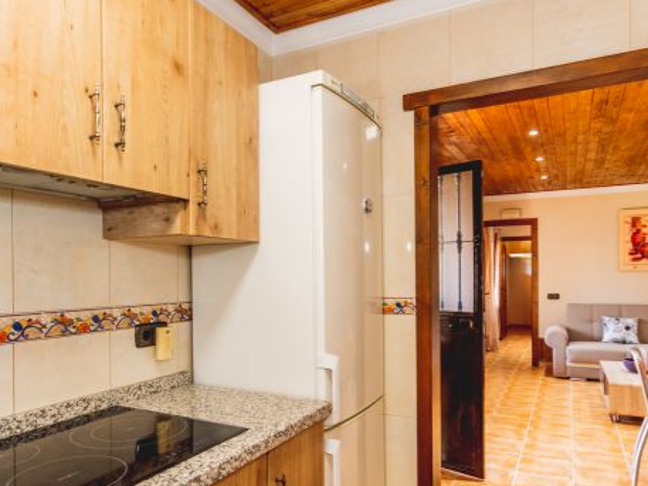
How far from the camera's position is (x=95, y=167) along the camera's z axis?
1.17m

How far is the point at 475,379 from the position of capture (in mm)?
3092

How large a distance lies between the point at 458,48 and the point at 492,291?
6.92 m

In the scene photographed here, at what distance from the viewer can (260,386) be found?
173cm

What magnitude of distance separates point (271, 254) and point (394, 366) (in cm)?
83

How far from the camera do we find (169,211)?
149 cm

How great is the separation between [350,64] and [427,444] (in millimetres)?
1774

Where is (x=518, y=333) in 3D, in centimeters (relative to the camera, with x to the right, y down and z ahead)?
(443, 209, 1090)

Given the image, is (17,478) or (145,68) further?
(145,68)

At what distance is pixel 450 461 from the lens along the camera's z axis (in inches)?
125

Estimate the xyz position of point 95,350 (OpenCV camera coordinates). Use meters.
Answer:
(-0.76, 0.36, 1.53)

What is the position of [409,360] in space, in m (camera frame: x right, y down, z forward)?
(0.38, 0.53, 2.10)

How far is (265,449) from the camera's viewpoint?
4.09 feet

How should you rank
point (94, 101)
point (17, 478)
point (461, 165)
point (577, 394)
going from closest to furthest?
1. point (17, 478)
2. point (94, 101)
3. point (461, 165)
4. point (577, 394)

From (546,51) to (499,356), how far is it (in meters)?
6.69

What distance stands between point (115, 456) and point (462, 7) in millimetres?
2090

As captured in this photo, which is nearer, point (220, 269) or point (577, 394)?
point (220, 269)

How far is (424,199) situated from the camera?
209 centimetres

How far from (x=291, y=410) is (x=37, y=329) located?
809 mm

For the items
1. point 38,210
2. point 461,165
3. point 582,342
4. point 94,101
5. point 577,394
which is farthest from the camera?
point 582,342

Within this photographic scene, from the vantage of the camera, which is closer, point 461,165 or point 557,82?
point 557,82

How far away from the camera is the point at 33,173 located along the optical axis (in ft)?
3.63

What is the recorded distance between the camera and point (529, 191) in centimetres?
725
